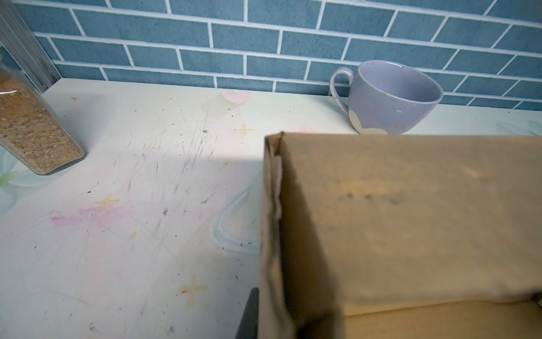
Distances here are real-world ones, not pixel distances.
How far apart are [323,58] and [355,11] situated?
77 millimetres

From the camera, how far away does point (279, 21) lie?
1.076 ft

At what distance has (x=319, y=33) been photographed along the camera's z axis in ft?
1.124

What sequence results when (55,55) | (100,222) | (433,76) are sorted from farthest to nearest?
(433,76) → (55,55) → (100,222)

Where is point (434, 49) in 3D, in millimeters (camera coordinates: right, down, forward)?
(329, -244, 367)

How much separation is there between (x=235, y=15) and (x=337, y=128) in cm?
25.0

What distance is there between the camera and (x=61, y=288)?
0.533 ft

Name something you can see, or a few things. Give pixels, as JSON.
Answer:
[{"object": "box", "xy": [411, 219]}]

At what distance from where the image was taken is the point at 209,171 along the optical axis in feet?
0.821

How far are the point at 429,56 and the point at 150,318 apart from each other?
582 mm

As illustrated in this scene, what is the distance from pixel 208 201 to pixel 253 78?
291 millimetres

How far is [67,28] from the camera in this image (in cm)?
32.8

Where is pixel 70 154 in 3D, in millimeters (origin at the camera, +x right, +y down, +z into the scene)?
(-233, -35, 230)

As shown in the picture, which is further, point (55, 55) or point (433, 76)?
point (433, 76)

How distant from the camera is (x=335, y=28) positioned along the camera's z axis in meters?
0.338

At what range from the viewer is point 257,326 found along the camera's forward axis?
0.236 feet

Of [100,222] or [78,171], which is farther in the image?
[78,171]

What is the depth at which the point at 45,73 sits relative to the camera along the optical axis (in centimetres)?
35.4
